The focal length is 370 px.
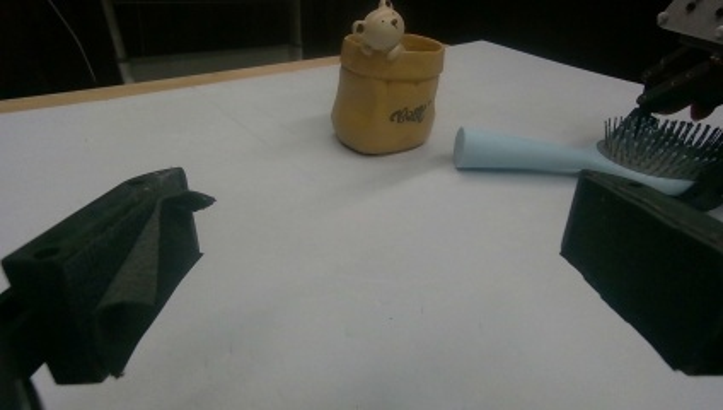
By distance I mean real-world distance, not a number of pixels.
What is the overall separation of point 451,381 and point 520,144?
259mm

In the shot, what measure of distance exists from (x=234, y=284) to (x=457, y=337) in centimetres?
14.7

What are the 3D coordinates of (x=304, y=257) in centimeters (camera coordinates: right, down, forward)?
(-4.2, 3.8, 27.0)

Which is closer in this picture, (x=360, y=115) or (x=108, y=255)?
(x=108, y=255)

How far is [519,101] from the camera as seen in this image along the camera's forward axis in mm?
566

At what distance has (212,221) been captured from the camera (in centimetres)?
29.2

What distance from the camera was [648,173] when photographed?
1.233 ft

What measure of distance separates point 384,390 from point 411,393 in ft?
0.048

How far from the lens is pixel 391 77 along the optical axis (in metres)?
0.363

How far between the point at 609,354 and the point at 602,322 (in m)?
0.025

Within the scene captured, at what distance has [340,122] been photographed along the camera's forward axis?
401mm

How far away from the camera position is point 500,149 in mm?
372

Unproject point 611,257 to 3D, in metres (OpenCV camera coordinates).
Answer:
(0.053, 0.011, 0.078)

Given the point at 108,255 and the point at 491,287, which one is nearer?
the point at 108,255

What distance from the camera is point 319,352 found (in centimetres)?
21.0

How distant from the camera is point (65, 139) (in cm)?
36.7

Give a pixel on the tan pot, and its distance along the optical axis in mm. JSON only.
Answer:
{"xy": [387, 94], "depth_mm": 371}

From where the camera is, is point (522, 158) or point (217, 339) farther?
point (522, 158)
